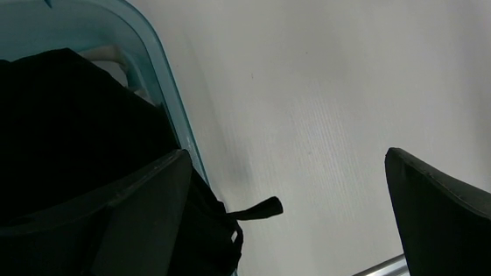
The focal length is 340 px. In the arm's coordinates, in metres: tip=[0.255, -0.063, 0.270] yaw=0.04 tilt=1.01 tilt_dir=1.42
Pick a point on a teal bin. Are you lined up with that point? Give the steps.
Teal bin: at (45, 16)
Spot straight below the gripper: (223, 153)
Gap right in the picture ≈ -0.163 m
Gap up in the picture ≈ 0.119 m
Picture right, in the arm's axes = (cos(yaw), sin(yaw)) = (cos(0.04), sin(0.04)) = (0.999, 0.040)
Picture up, in the arm's axes = (-sin(yaw), cos(yaw)) = (-0.040, 0.999)
Move = gap right × picture right + gap up × picture up = -0.163 × (0.999, 0.040) + 0.119 × (-0.040, 0.999) = (-0.168, 0.112) m
New position = tip + move = (0.255, -0.063) + (-0.168, 0.112) = (0.087, 0.049) m
Distance to move = √((-0.168)² + 0.112²) = 0.202 m
Lined up (within 0.02 m)? 0.202 ≥ 0.02, so no
